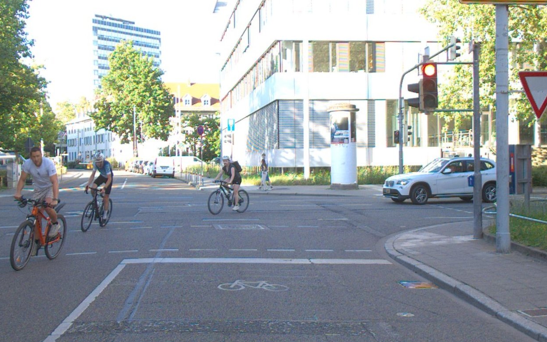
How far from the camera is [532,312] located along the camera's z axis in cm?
745

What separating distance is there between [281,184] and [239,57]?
33.8 m

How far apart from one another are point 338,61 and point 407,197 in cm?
2324

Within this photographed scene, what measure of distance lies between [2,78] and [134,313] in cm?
3188

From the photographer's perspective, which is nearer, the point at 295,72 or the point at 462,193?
the point at 462,193

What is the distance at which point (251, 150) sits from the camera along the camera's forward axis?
6233 centimetres

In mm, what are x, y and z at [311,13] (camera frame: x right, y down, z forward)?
(2528, -10035, 47338)

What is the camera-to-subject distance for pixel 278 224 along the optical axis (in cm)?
1698

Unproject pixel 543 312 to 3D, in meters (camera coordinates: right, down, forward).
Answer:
(2.78, 1.39, 7.40)

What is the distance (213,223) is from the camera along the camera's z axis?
56.4ft

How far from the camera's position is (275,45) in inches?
1899

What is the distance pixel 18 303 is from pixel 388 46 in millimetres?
42606

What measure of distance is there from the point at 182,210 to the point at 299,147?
26.2m

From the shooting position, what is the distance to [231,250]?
12.4 metres

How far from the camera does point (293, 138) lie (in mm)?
47273

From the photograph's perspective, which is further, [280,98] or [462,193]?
[280,98]

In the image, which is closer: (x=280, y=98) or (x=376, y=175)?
(x=376, y=175)

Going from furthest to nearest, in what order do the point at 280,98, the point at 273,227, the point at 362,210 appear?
the point at 280,98 → the point at 362,210 → the point at 273,227

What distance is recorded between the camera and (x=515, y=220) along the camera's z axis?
13.0 meters

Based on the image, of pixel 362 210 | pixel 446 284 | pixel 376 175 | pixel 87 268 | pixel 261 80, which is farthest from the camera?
pixel 261 80

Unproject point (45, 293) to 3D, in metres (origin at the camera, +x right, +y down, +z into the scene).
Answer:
(-2.77, 1.42, 8.59)

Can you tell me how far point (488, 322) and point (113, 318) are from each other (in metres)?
3.78

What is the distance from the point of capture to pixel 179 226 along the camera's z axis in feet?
54.8
